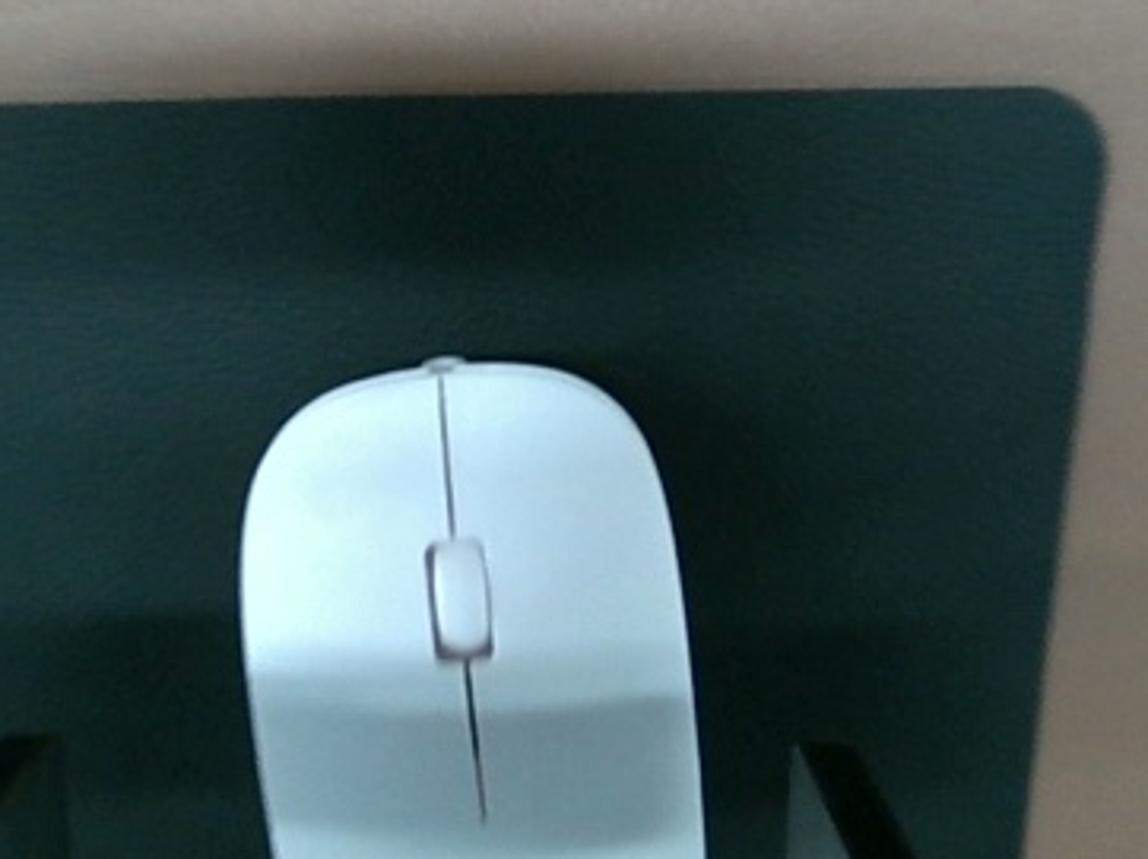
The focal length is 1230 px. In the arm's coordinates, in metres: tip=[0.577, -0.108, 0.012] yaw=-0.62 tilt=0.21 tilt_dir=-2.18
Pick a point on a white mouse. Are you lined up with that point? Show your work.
White mouse: pixel (470, 721)
Where the gripper would land: (432, 743)
Gap right in the picture: about 0.006 m
Gap up in the picture: about 0.004 m
Picture right, in the arm's axes = (cos(yaw), sin(yaw)) = (cos(-0.62), sin(-0.62)) = (0.814, -0.581)
Picture up, in the arm's axes = (-sin(yaw), cos(yaw)) = (0.581, 0.814)
Move = gap right * picture right + gap up * picture up = 0.006 * (0.814, -0.581) + 0.004 * (0.581, 0.814) = (0.007, 0.000) m
New position = tip + move = (0.577, -0.108) + (0.007, 0.000) = (0.584, -0.108) m
Length of the move = sqrt(0.007^2 + 0.000^2) = 0.007 m
Lined up (within 0.02 m)? 0.007 < 0.02, so yes
